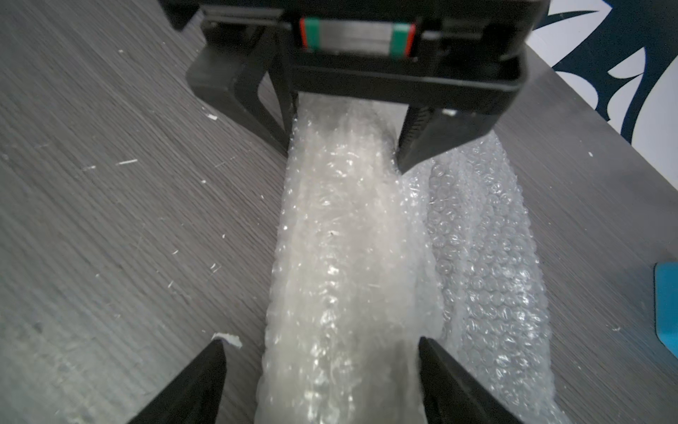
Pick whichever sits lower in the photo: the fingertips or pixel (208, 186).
The fingertips
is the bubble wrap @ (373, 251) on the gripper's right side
Yes
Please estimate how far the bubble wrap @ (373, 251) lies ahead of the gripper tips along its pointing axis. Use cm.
3.0 centimetres
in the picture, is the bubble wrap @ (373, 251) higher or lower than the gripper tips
Higher
